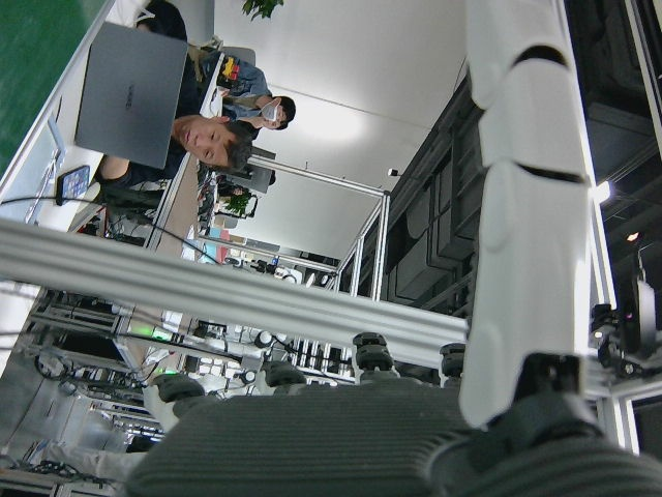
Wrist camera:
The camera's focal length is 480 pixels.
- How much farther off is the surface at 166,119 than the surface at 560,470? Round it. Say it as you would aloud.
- One hundred twelve centimetres
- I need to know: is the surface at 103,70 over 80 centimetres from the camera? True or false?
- True
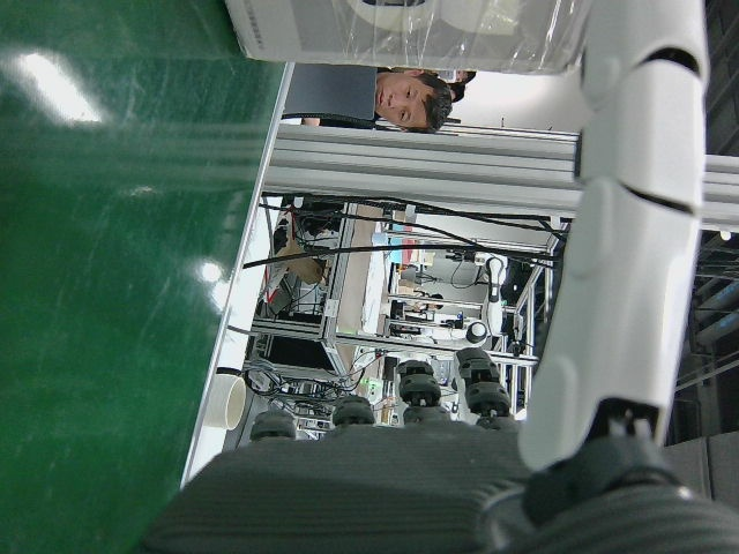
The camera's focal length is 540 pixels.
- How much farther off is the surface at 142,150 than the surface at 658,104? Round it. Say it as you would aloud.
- Eleven centimetres
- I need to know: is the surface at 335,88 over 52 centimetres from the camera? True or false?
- True
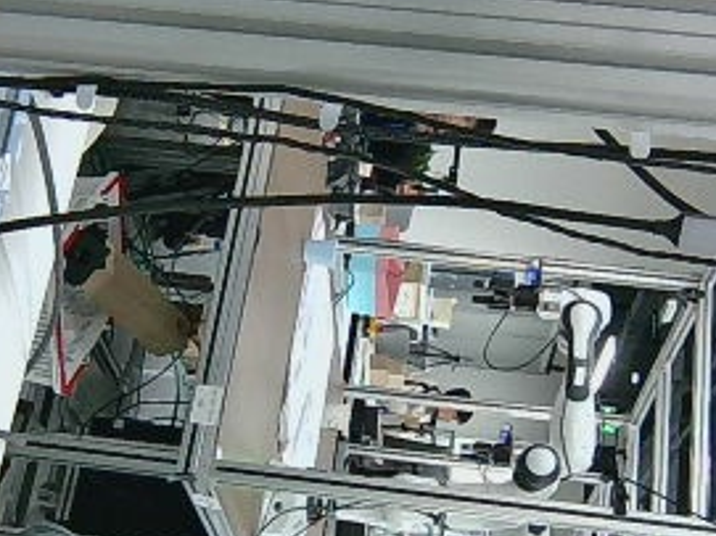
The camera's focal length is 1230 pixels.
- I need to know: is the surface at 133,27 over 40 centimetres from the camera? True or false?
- True
